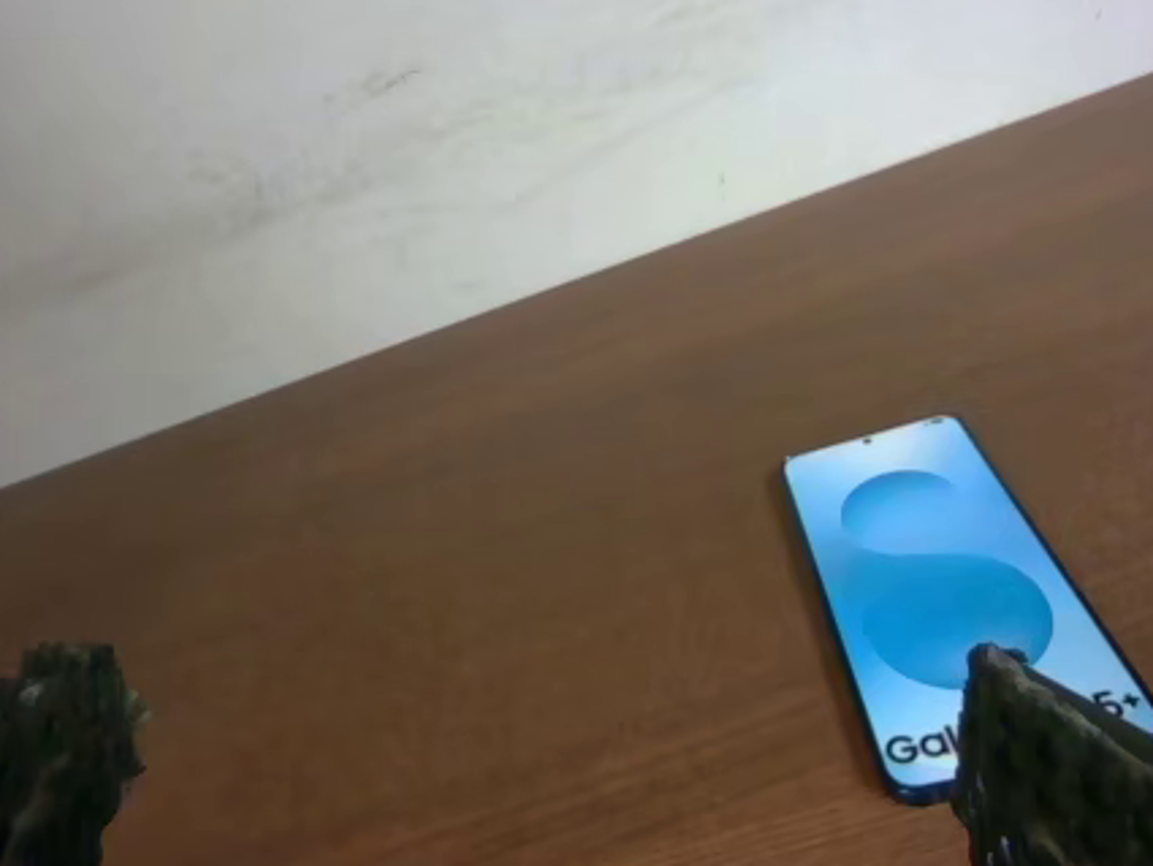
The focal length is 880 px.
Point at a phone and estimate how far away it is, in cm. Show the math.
Location: (942, 576)
Endpoints: (838, 641), (1063, 568)
Span in pixels = sqrt((1063 - 838)^2 + (641 - 568)^2) = 237 px
Real span: about 7.5 cm
Distance from the camera = focal length * real span / span in pixels = 880 * 7.5 / 237 = 27.8 cm
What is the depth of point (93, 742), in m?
0.088
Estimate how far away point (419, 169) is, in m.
0.585
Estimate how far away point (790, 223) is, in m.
0.592
